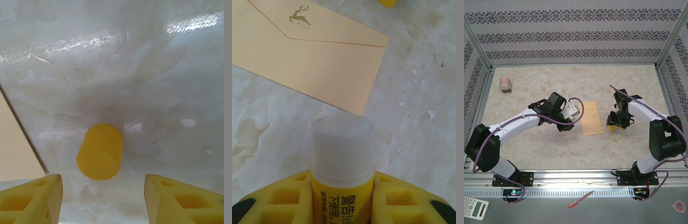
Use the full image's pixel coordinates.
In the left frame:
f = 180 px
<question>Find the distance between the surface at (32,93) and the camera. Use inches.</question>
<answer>Somewhere near 4.5 in.</answer>
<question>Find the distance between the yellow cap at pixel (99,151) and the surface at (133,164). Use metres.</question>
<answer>About 0.040 m.</answer>
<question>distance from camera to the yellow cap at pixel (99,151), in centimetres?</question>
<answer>Depth: 9.8 cm.</answer>
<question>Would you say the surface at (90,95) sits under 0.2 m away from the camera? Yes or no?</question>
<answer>Yes</answer>
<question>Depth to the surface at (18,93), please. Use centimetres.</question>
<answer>I'd estimate 11.5 cm.</answer>
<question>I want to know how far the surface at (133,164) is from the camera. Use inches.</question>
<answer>Close to 5.0 in.</answer>
